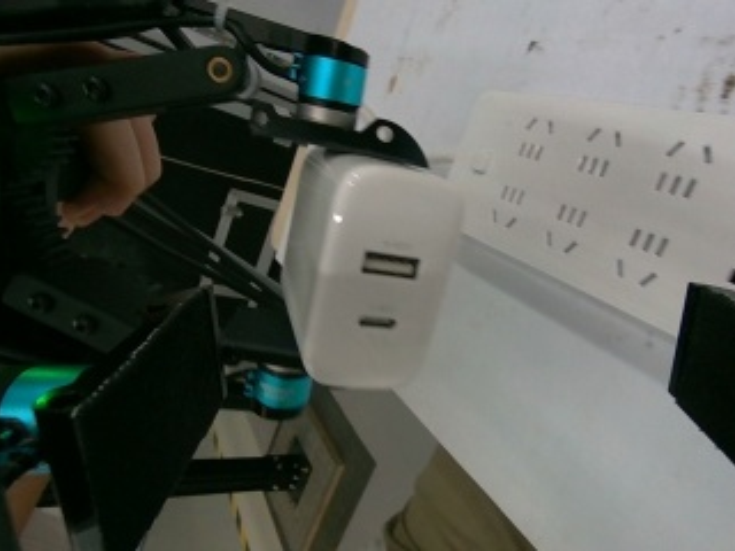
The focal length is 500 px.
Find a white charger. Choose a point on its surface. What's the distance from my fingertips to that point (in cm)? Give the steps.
Where the fingertips would meet: pixel (431, 304), depth ≈ 11.2 cm
White charger: pixel (377, 219), depth ≈ 7.9 cm
Forward = object depth − fingertip depth = 7.9 − 11.2 = -3.3 cm
Right of the fingertips ≈ -1.1 cm
Down from the fingertips ≈ -1.5 cm
Straight-line distance = √(forward² + right² + down²) = √((-3.3)² + (-1.1)² + (-1.5)²) = 3.8 cm
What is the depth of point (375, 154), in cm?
9.1
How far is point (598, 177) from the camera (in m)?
0.232
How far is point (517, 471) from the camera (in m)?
0.273
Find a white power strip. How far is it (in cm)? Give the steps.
Position in the image: (641, 200)
Edge pixels: (657, 327), (681, 113)
Apparent size = √((681 − 657)² + (327 − 113)²) = 215 px
Real size ≈ 9.0 cm
Distance = focal length × real size / apparent size = 500 × 9.0 / 215 = 20.9 cm
